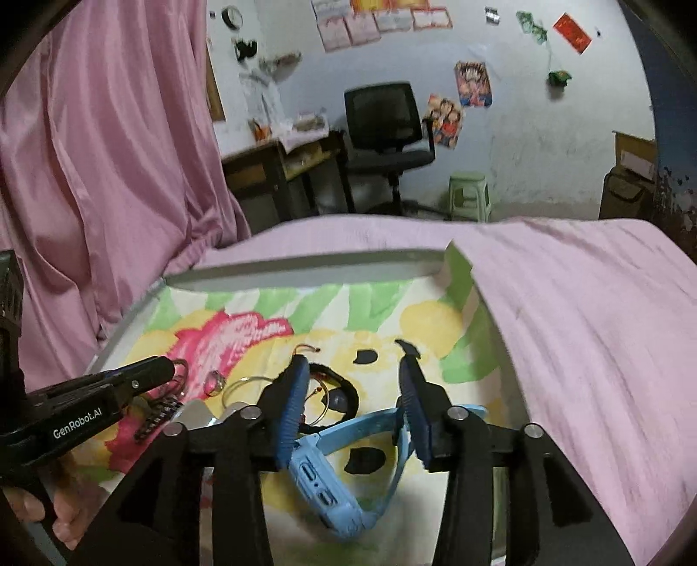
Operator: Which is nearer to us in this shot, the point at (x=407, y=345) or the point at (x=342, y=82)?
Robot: point at (x=407, y=345)
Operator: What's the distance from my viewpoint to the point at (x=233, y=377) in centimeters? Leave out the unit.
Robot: 18.9
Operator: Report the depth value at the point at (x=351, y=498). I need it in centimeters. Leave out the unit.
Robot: 8.4
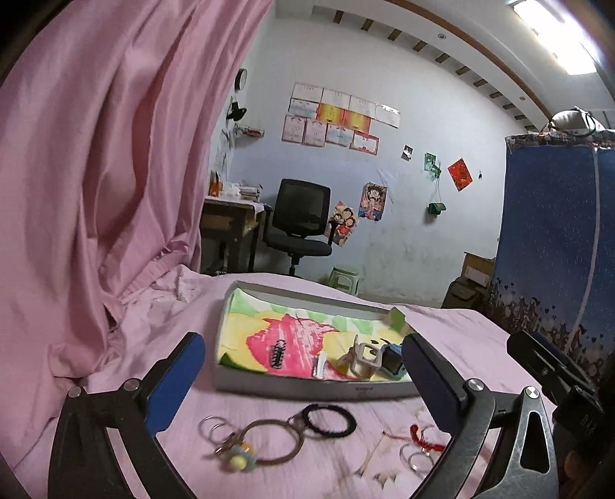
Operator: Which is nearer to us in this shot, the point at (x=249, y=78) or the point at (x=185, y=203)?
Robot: point at (x=185, y=203)
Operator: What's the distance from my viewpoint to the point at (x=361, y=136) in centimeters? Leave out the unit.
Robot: 205.2
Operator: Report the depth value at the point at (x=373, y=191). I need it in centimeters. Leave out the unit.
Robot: 219.7
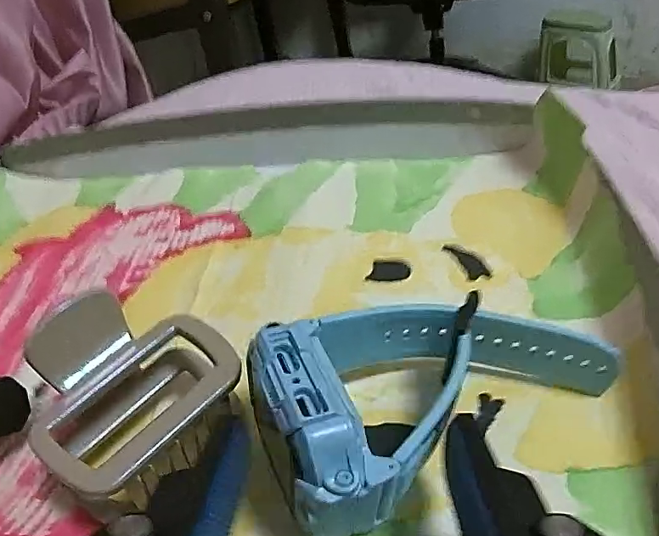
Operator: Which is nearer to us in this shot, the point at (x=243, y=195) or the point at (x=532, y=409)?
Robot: point at (x=532, y=409)
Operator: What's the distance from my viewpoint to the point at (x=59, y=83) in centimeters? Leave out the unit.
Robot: 76.3
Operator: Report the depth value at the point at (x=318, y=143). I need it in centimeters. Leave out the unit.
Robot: 27.7
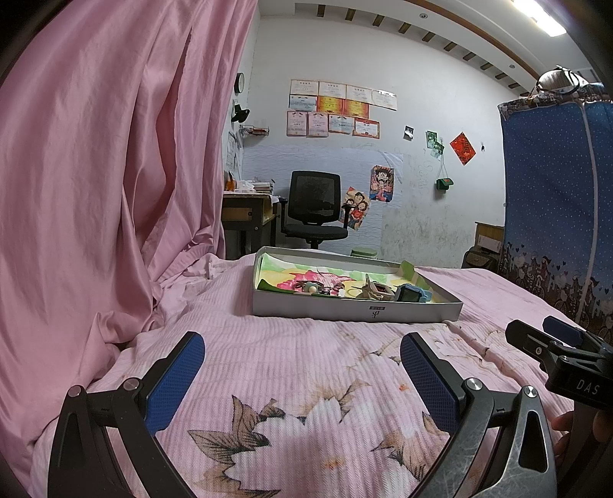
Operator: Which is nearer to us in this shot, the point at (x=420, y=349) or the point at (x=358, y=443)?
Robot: point at (x=420, y=349)
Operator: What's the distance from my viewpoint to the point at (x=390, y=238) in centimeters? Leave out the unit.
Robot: 235.4
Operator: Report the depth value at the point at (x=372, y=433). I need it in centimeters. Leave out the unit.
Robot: 11.6
